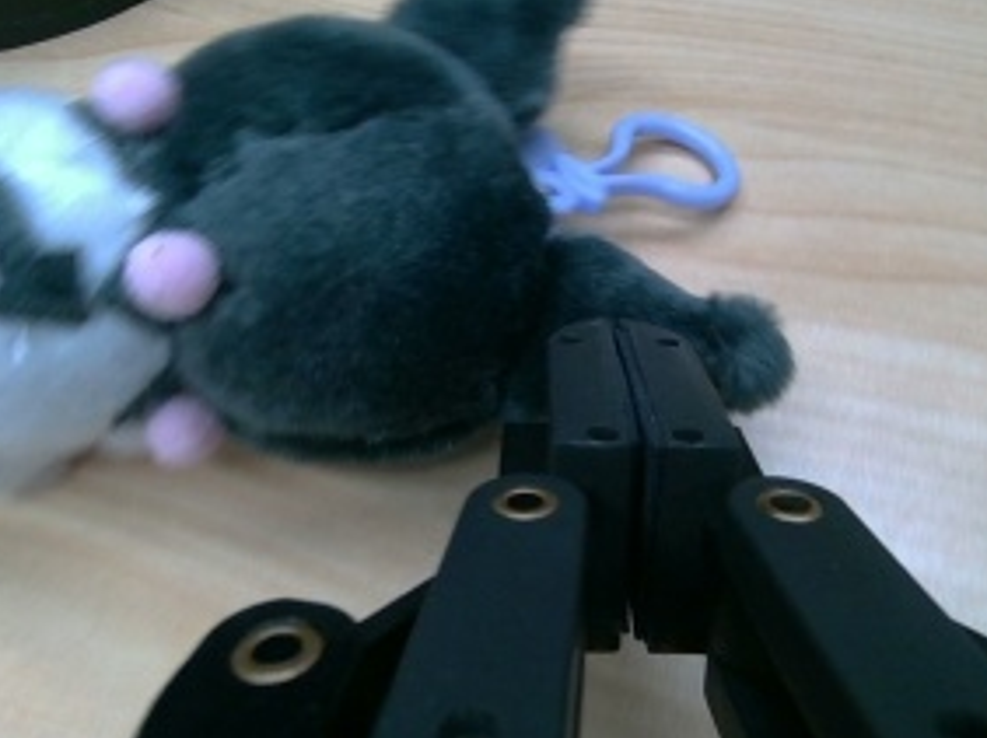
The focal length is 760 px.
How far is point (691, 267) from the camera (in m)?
0.15
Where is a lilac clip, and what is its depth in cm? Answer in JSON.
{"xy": [579, 183], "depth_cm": 15.1}
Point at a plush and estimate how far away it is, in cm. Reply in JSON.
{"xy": [330, 278], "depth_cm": 9.7}
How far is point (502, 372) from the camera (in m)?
0.10
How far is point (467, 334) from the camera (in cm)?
10.8
